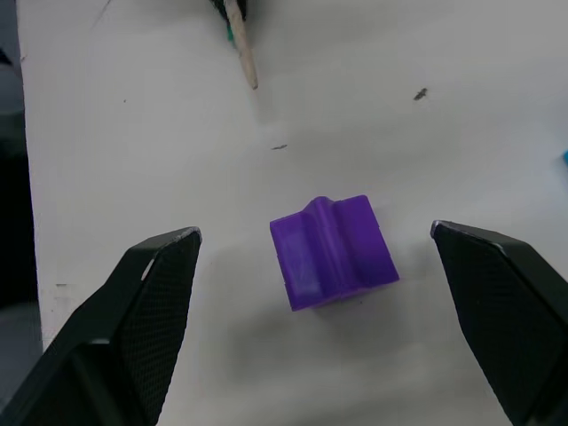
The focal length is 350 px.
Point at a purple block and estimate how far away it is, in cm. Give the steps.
Position in the image: (335, 251)
Endpoints: (279, 265), (380, 231)
Span in pixels = sqrt((380 - 279)^2 + (265 - 231)^2) = 107 px
Actual span ≈ 3.0 cm
Depth = focal length * actual span / span in pixels = 350 * 3.0 / 107 = 9.8 cm
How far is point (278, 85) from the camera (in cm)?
14.8
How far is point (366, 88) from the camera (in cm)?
14.4
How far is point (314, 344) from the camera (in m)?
0.11
